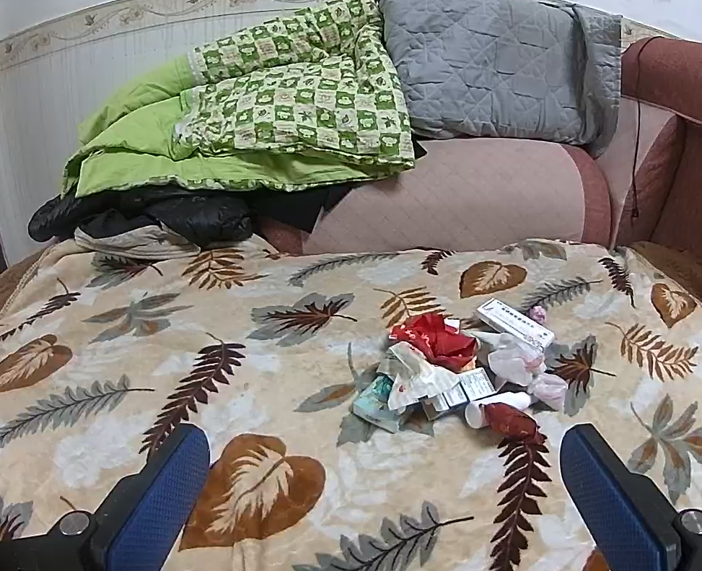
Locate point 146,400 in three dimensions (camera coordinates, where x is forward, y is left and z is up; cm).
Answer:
(45.6, 23.5, -12.9)

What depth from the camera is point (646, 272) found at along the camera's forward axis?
761 millimetres

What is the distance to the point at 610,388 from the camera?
480 millimetres

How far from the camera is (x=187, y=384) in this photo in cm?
48.8

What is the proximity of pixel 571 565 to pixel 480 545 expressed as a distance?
0.086 m

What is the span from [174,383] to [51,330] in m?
0.263

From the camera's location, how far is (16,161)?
96.8cm

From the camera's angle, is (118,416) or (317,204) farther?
(317,204)

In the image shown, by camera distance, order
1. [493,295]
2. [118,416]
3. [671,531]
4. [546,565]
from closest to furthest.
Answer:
[671,531] → [546,565] → [118,416] → [493,295]

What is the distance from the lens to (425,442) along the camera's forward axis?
426 millimetres

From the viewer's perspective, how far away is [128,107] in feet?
2.655

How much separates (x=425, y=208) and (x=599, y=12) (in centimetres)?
67.1

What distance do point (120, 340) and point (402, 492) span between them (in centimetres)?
42.7

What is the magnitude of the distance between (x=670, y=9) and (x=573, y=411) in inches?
54.61

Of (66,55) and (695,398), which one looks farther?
(66,55)

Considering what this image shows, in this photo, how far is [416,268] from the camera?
77.5 cm

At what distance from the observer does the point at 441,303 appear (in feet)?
2.207

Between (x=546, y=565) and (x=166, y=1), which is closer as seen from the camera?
(x=546, y=565)

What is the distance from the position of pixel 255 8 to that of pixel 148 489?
1.129m

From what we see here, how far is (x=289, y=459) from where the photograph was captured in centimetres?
40.0

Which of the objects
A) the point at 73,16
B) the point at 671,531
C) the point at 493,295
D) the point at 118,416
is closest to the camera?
the point at 671,531

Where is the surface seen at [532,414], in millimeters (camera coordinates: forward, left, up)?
(456, -204, -146)

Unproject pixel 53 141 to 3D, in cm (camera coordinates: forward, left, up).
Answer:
(96.8, 82.1, 39.7)
